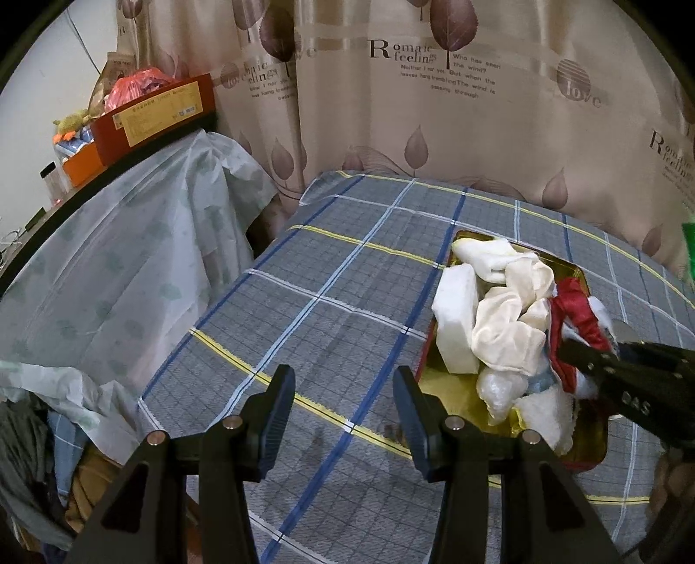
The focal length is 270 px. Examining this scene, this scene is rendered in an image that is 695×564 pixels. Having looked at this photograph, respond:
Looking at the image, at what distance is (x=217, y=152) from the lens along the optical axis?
598 millimetres

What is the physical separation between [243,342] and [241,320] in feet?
0.098

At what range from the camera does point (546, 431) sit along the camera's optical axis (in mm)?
127

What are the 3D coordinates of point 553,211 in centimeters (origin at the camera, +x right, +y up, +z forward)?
(39.8, 16.5, 36.7)

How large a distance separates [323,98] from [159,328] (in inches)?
26.27

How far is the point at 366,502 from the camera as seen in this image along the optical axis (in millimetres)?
150

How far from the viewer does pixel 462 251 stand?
0.743 feet

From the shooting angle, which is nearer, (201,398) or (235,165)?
(201,398)

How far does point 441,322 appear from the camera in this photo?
18.5 centimetres

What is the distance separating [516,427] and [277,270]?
1.001 ft

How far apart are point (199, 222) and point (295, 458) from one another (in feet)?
2.098

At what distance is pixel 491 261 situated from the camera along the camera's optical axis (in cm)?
19.9

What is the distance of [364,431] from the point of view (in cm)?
19.2

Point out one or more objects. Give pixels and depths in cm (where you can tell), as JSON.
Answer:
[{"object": "mask", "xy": [573, 313]}, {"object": "red carton", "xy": [151, 117], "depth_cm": 39.8}, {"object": "tabletop", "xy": [329, 304], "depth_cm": 28.7}, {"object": "white foam-like block", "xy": [456, 317], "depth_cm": 18.1}]

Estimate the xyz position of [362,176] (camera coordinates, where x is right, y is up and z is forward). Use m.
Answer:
(0.040, 0.252, 0.508)

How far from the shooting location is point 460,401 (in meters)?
0.198

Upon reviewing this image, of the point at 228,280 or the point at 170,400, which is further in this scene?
the point at 228,280

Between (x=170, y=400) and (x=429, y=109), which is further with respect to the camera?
(x=429, y=109)
